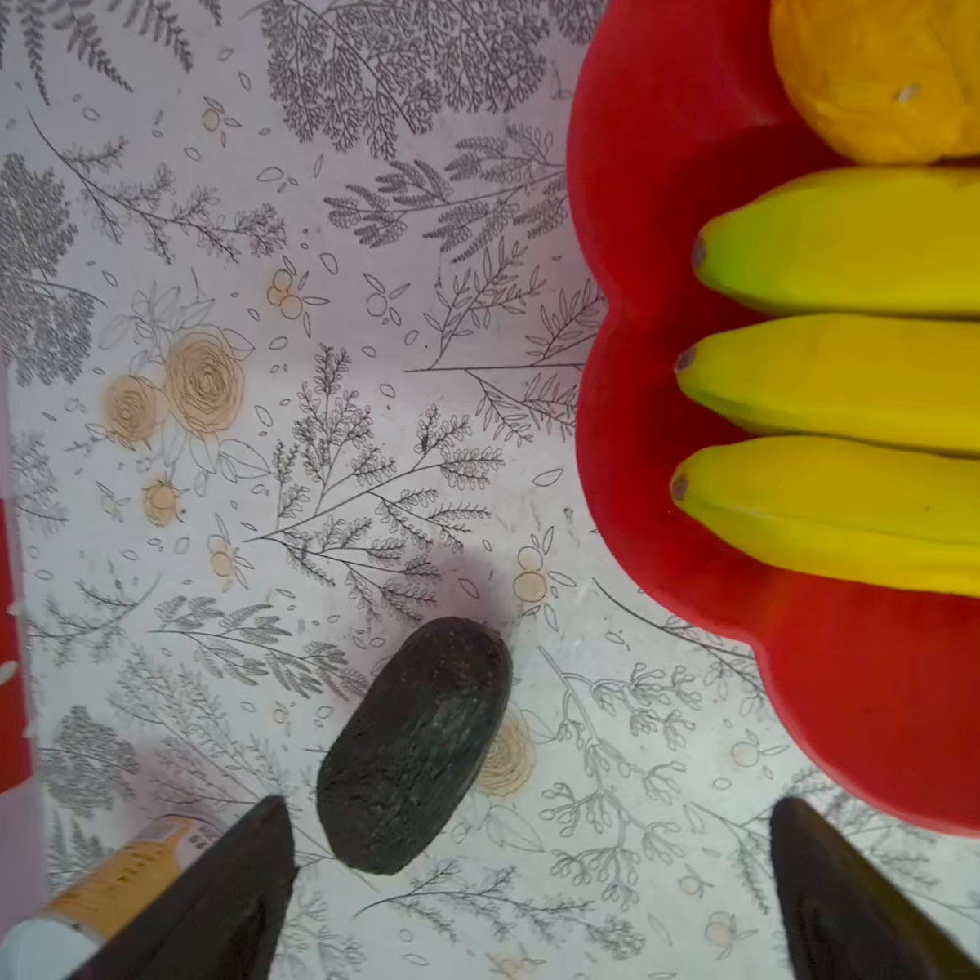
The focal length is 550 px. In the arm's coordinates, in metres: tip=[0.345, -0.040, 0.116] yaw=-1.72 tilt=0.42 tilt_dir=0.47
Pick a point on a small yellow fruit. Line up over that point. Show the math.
Small yellow fruit: at (913, 79)
Going straight down, the gripper lands at: (606, 617)
Gap right in the image ≈ 0.066 m
Gap up in the image ≈ 0.126 m
Image right, in the arm's axes = (cos(yaw), sin(yaw)) = (cos(-1.72), sin(-1.72)) = (-0.149, -0.989)
Image up, in the arm's axes = (-sin(yaw), cos(yaw)) = (0.989, -0.149)
Move = gap right × image right + gap up × image up = 0.066 × (-0.149, -0.989) + 0.126 × (0.989, -0.149) = (0.115, -0.084) m
Goal = tip + move = (0.345, -0.040) + (0.115, -0.084) = (0.460, -0.124) m
Length of the move = √(0.115² + (-0.084)²) = 0.142 m
Lined up before the move (within 0.02 m)? 0.142 ≥ 0.02, so no
